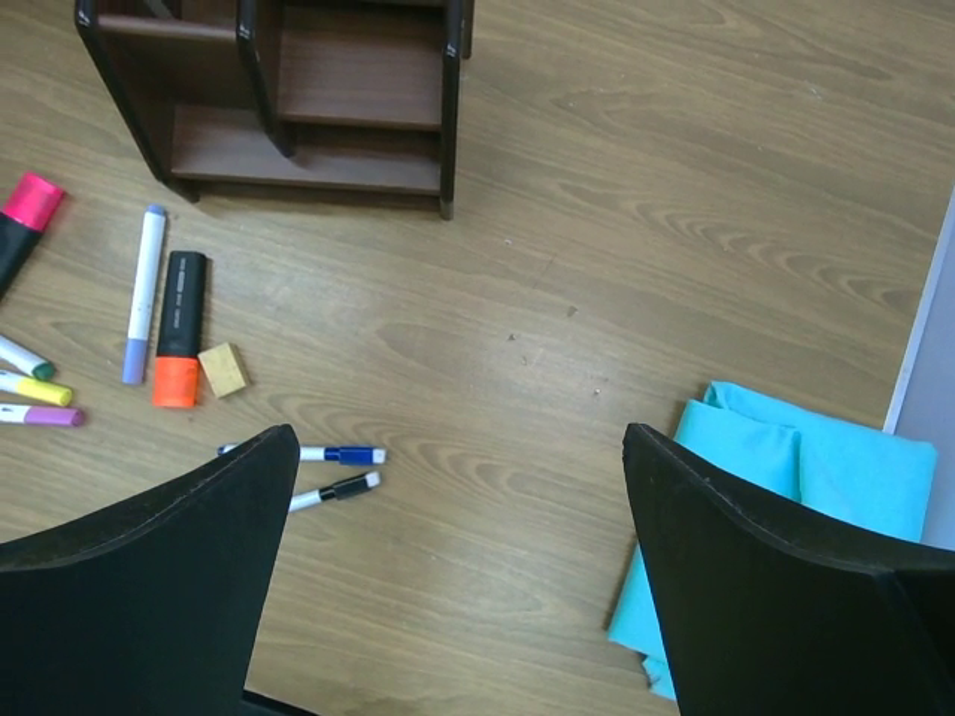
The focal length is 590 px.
If you read the photo like a line of Hebrew text, does the purple-capped marker located at (154, 223) come after or before the middle?
after
Turn this photo upside down. Is the purple-capped marker located at (154, 223) then to the left or right of the gripper?
right
If the wrist camera rolled 180 degrees about its lens axis, on which side of the tan cube located at (220, 361) would the yellow-capped marker located at (54, 394) appear, left or right?
right
If the tan cube located at (220, 361) were exchanged with the pink-capped marker located at (11, 413), would the tan cube located at (220, 361) have to travel rightward in the camera's view?
no
